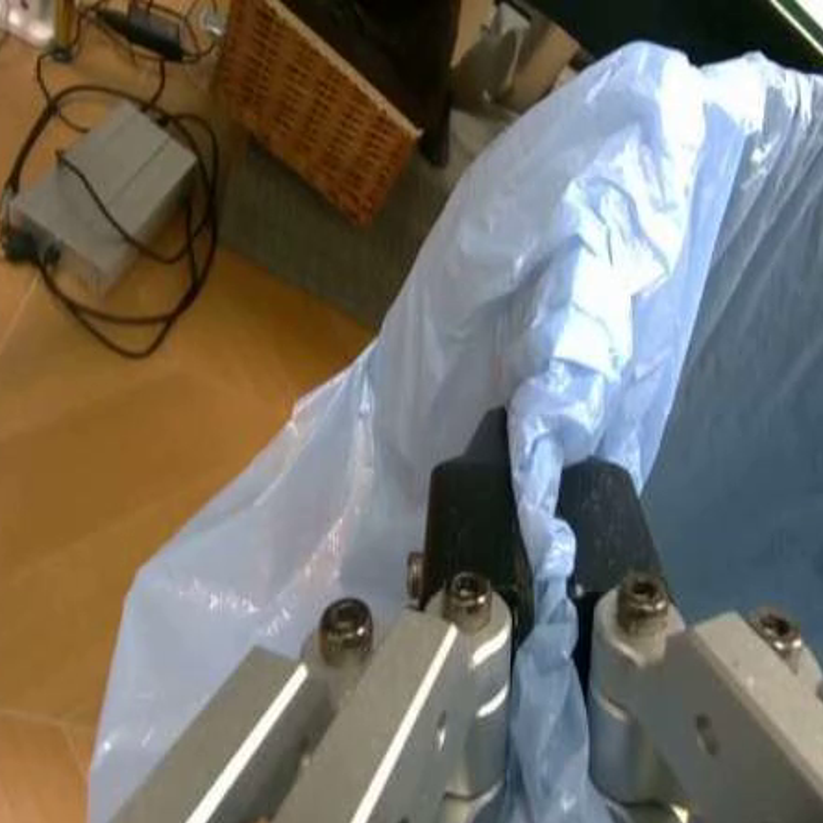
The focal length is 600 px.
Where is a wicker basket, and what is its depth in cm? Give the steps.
Position in the image: (287, 87)
Endpoints: (267, 149), (345, 62)
Apparent size = √((345 - 267)² + (149 - 62)²) = 117 px
Actual size ≈ 16.9 cm
Depth = focal length × actual size / apparent size = 600 × 16.9 / 117 = 86.7 cm
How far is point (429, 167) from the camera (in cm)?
115.0
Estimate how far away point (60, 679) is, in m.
0.63
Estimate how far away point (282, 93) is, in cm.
85.9
